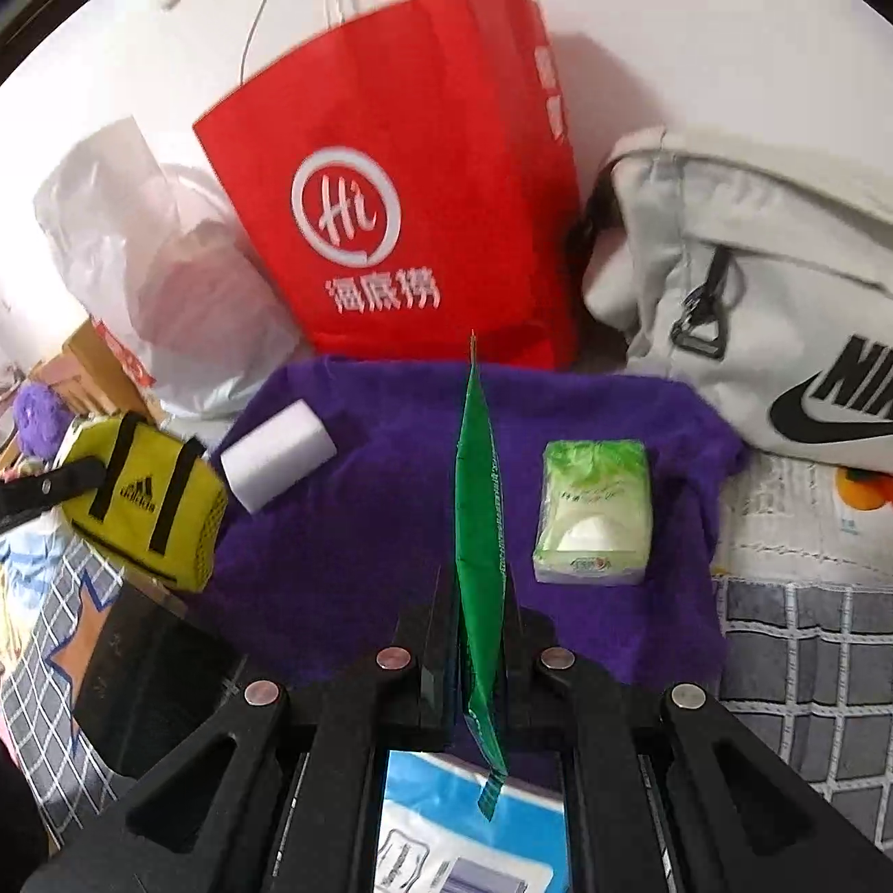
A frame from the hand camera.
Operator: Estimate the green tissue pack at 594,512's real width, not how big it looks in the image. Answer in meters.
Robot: 0.055 meters
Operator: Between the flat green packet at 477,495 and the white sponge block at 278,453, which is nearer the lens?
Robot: the flat green packet
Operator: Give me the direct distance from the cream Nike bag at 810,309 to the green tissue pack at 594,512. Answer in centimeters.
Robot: 15.3 centimeters
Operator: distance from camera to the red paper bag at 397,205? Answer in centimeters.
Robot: 20.6 centimeters
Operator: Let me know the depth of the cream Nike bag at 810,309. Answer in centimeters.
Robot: 14.8 centimeters
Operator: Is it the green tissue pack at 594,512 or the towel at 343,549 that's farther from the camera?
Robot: the towel
